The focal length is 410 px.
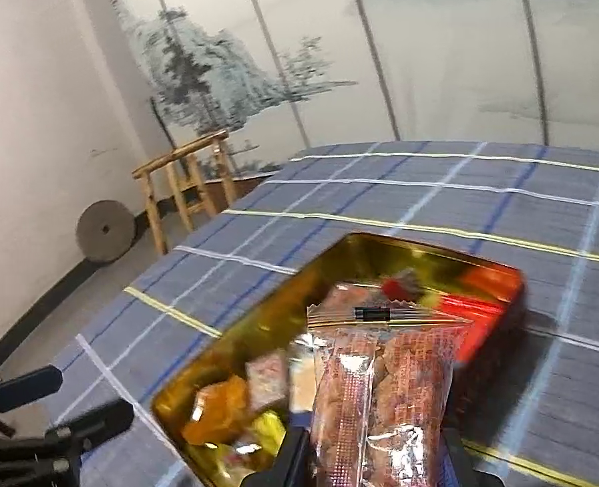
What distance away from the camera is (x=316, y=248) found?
1.578 feet

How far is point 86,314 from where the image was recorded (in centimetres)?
238.9

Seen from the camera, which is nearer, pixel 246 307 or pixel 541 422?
pixel 541 422

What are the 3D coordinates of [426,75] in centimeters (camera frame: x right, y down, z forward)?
(35.3, -52.2, 113.2)

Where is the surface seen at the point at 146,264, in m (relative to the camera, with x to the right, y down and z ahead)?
(-1.024, 0.103, 2.623)

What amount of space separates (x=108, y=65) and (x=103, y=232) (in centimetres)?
131.4

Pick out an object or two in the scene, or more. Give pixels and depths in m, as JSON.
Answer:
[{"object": "red tin", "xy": [492, 334], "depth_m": 0.217}]

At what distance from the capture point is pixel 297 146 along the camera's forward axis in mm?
1757

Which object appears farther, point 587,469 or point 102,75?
point 102,75

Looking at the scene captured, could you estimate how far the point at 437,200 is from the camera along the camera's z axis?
19.09 inches

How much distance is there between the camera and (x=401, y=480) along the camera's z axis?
0.289 ft

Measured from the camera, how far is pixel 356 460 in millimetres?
96

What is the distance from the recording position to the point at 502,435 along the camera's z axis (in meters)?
0.201

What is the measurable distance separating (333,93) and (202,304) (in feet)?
3.837

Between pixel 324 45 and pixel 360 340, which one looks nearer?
pixel 360 340

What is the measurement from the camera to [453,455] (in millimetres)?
83

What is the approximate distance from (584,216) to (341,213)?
300mm

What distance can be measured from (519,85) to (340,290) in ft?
3.079
